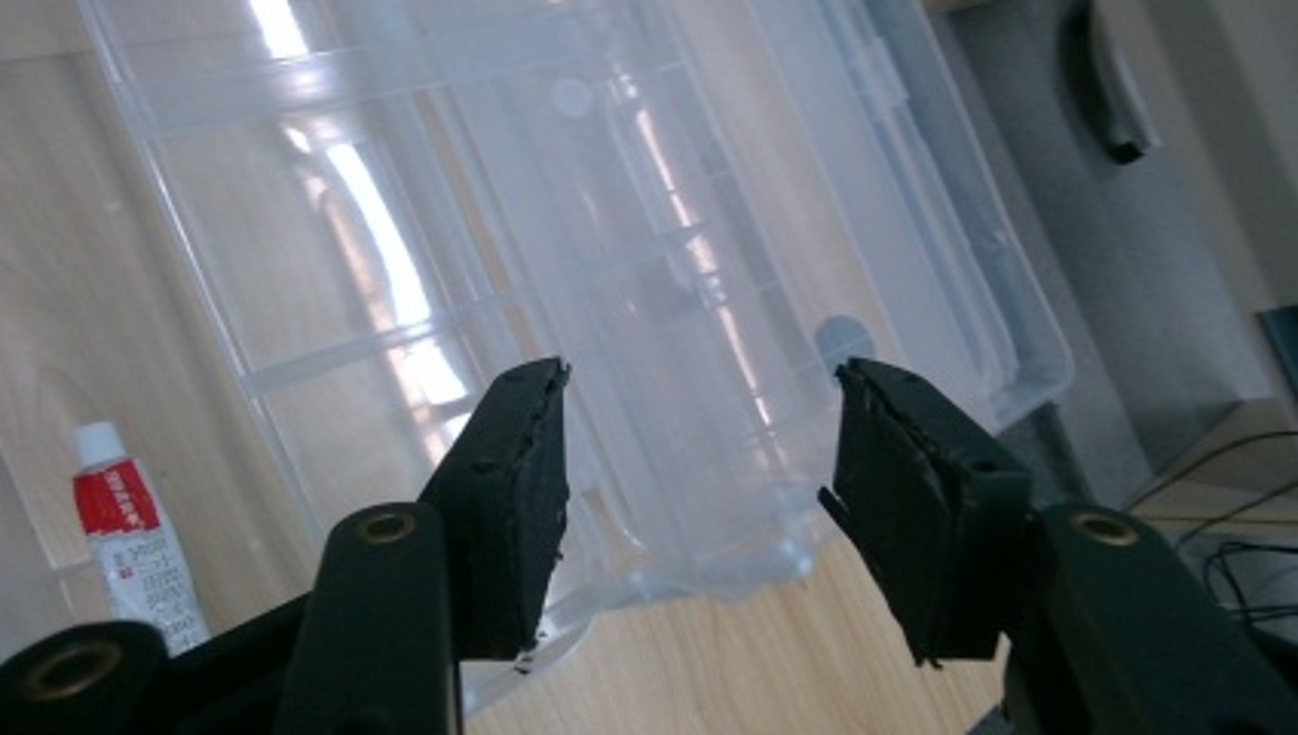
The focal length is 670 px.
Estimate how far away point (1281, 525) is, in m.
1.159
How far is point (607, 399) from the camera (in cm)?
35.7
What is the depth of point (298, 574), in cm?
28.8
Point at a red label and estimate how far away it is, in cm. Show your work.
Pixel: (114, 503)
Endpoints: (104, 470), (124, 531)
Size in the image = √((124 - 104)² + (531 - 470)²) = 64 px
Actual size ≈ 2.5 cm
Depth = focal length · actual size / size in the image = 670 · 2.5 / 64 = 26.2 cm
